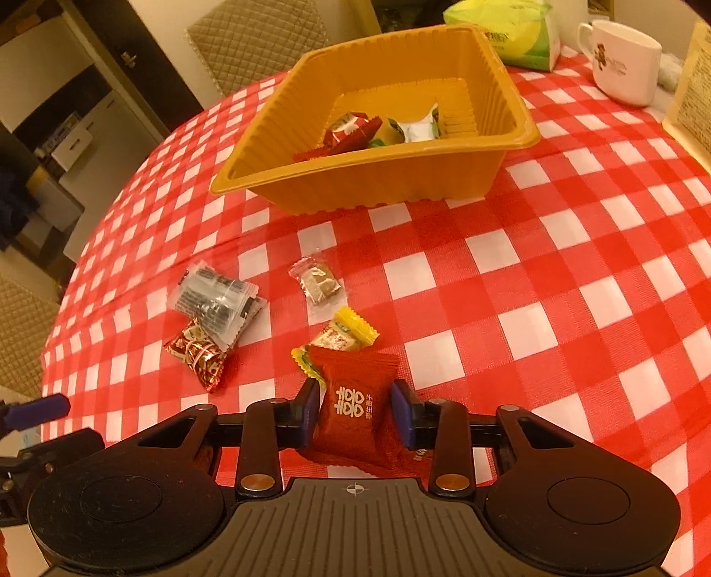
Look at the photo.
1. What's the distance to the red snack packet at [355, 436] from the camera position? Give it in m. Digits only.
0.112
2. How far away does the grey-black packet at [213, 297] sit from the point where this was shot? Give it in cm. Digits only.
22.1
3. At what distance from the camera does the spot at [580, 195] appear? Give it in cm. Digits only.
18.9
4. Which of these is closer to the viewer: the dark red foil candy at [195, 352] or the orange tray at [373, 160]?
orange tray
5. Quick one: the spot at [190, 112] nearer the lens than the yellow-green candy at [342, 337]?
No
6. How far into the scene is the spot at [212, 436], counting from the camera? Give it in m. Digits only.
0.080
